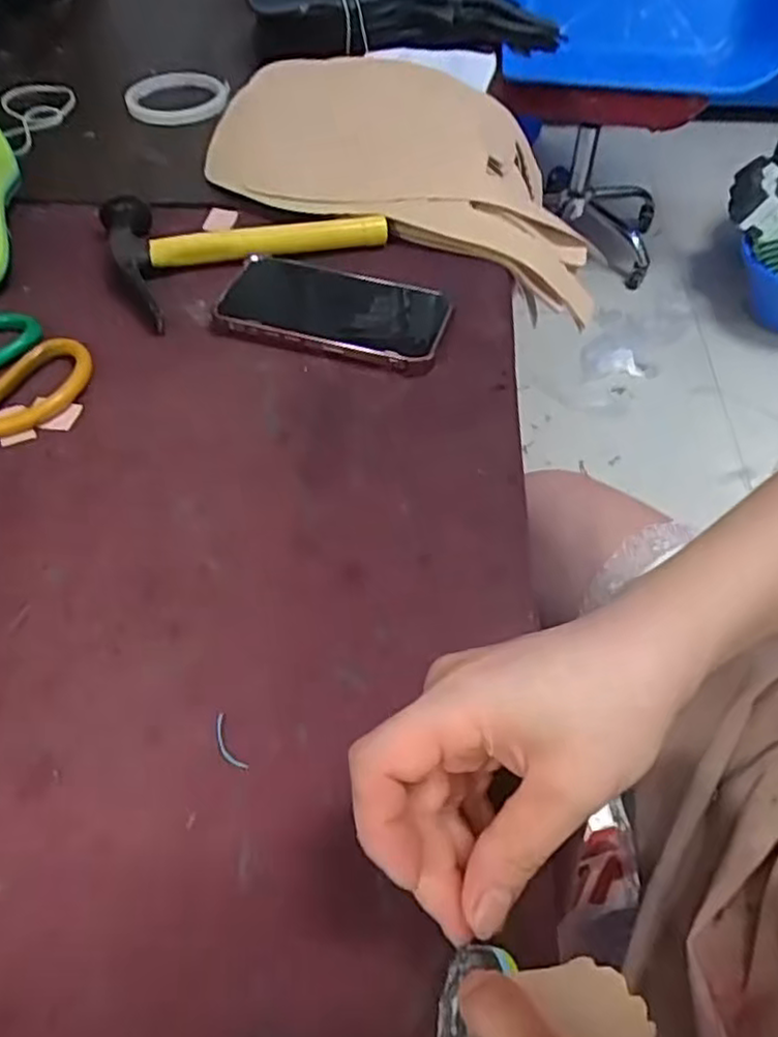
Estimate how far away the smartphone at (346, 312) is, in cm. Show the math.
Edge pixels: (225, 290), (443, 337)
True span across the view ≈ 14.9 cm
Apparent span = √((443 - 225)² + (337 - 290)²) = 223 px
Focal length ≈ 720 px
Depth = focal length · true span / apparent span = 720 · 14.9 / 223 = 48.1 cm
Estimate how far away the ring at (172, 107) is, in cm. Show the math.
Edge pixels: (123, 98), (229, 98)
True span across the view ≈ 9.8 cm
Apparent span = 229 - 123 = 106 px
Depth = focal length · true span / apparent span = 720 · 9.8 / 106 = 66.6 cm
